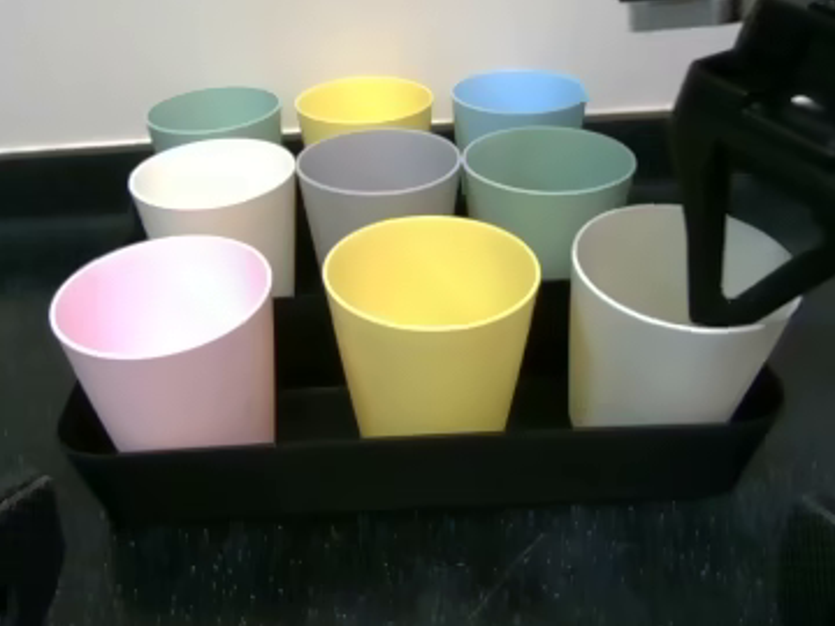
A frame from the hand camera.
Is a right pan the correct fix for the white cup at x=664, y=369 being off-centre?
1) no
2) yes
2
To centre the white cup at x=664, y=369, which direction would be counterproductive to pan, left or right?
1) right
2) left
2
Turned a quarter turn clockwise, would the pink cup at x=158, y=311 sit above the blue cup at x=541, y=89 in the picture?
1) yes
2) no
1
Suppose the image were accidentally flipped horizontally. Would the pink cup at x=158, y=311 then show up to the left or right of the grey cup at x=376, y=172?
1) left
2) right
2
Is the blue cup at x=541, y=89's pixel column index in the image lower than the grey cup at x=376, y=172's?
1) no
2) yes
1
